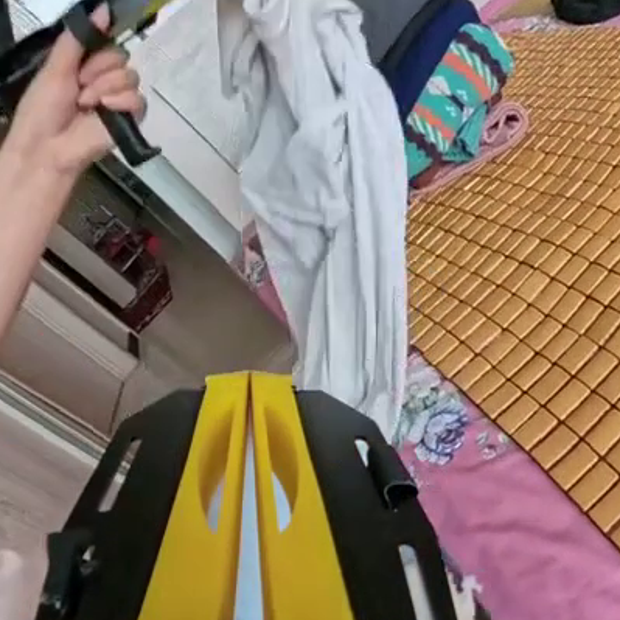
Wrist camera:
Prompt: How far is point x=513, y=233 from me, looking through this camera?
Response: The camera is 56.8 centimetres from point x=513, y=233.

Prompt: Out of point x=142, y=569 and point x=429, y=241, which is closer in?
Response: I'd say point x=142, y=569.

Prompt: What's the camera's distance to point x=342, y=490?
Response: Its depth is about 7.9 centimetres.

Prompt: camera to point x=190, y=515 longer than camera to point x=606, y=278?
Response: No

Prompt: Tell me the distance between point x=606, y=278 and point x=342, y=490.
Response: About 48.0 centimetres, straight-line.

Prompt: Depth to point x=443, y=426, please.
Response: About 44.4 centimetres from the camera.

